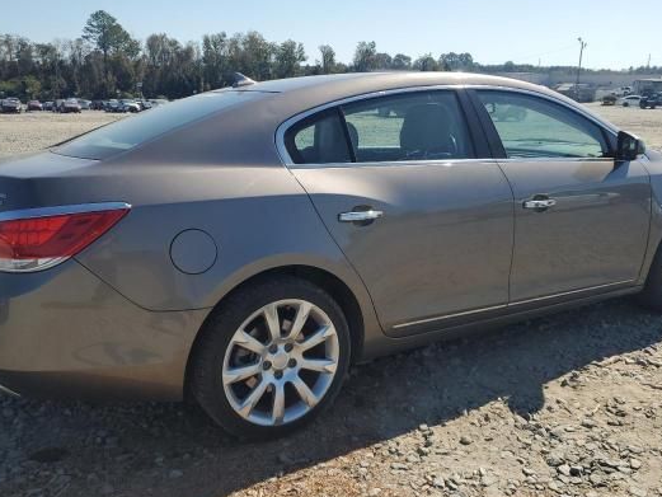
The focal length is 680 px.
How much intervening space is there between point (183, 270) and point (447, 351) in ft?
6.50

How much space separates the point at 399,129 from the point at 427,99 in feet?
0.74

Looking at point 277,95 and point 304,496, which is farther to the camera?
point 277,95

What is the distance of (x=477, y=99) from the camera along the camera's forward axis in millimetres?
3807

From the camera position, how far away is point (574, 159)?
4081 millimetres

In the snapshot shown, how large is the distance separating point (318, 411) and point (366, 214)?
959 mm

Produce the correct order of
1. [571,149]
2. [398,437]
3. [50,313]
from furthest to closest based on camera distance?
[571,149] > [398,437] > [50,313]

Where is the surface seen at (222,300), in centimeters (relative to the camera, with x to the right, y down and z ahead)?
(-46, 22, 286)

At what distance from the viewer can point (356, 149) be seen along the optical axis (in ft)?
11.1

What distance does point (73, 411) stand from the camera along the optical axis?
340cm

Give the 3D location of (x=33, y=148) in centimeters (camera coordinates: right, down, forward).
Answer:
(-879, -297, 2006)

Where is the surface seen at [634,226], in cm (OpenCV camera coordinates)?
(190, -13, 426)

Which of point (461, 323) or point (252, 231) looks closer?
point (252, 231)

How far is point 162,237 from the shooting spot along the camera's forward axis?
2.70m

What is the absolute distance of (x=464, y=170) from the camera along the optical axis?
358cm

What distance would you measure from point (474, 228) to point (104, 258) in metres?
1.87

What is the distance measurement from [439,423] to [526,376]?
758mm

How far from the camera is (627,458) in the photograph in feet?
9.82

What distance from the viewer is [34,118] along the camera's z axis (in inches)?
2115

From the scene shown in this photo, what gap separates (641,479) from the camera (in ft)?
9.27

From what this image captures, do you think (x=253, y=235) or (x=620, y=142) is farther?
(x=620, y=142)

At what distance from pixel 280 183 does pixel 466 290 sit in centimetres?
122

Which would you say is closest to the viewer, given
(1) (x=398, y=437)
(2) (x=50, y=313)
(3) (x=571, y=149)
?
(2) (x=50, y=313)
